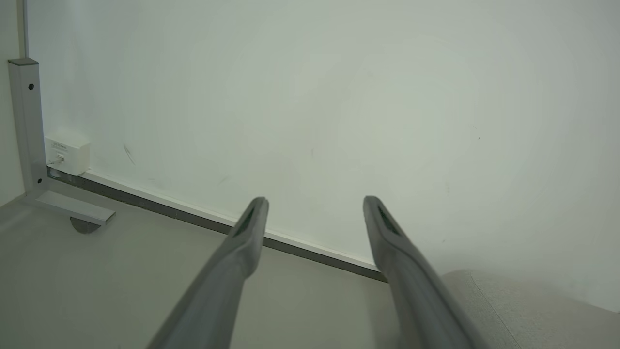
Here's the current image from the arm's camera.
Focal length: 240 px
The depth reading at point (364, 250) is 83.7 centimetres.
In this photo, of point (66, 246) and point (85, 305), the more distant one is point (66, 246).
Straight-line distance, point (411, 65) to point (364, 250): 59.5 centimetres.
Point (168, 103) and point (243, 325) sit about 58.0 centimetres from each other.
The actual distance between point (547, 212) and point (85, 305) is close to 132.5 centimetres.
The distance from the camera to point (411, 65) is 55.6 centimetres.
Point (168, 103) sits 58.3 centimetres from the camera.
